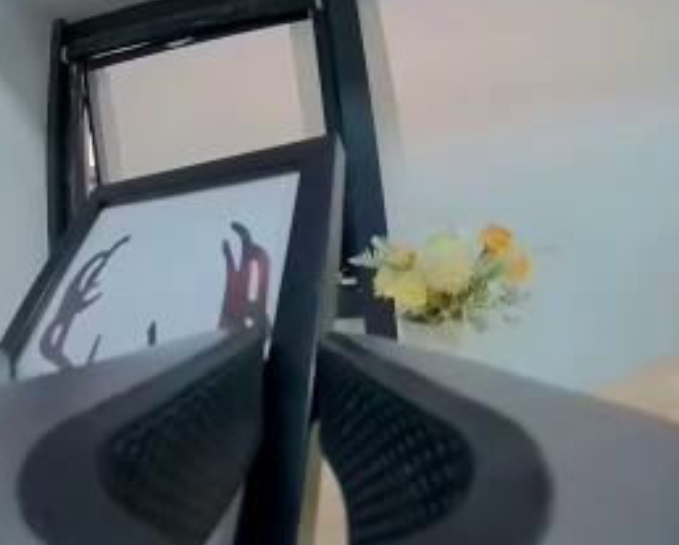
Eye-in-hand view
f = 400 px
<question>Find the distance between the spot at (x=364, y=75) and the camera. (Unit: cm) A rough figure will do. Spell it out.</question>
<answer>eighty-five centimetres</answer>
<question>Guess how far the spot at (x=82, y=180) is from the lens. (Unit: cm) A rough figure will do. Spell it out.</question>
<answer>one hundred six centimetres</answer>
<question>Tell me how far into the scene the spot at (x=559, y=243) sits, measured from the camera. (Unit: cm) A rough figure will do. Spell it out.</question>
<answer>ninety-nine centimetres</answer>
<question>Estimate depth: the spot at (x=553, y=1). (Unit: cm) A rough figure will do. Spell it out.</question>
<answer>eighty-nine centimetres</answer>
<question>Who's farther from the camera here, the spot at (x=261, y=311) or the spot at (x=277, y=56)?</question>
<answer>the spot at (x=277, y=56)</answer>
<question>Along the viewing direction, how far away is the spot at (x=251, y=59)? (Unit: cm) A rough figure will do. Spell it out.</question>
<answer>one hundred centimetres</answer>
